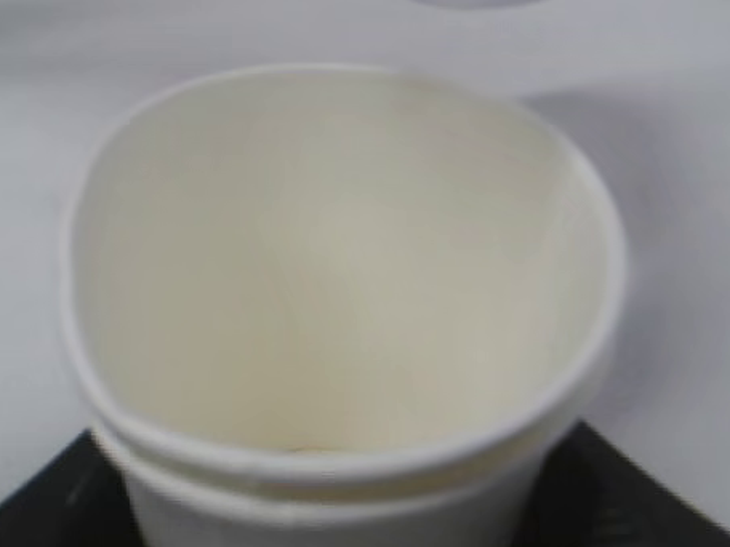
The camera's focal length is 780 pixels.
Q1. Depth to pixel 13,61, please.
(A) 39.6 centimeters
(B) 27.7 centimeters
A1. (A)

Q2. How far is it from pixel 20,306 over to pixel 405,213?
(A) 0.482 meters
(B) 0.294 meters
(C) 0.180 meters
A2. (C)

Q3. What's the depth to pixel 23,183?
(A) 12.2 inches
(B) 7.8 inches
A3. (A)

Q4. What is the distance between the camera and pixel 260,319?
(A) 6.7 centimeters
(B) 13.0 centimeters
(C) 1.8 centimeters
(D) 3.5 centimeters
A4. (B)

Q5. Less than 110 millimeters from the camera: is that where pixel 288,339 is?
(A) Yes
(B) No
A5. (B)

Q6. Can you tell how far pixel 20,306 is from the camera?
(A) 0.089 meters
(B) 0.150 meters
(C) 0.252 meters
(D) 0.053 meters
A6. (C)

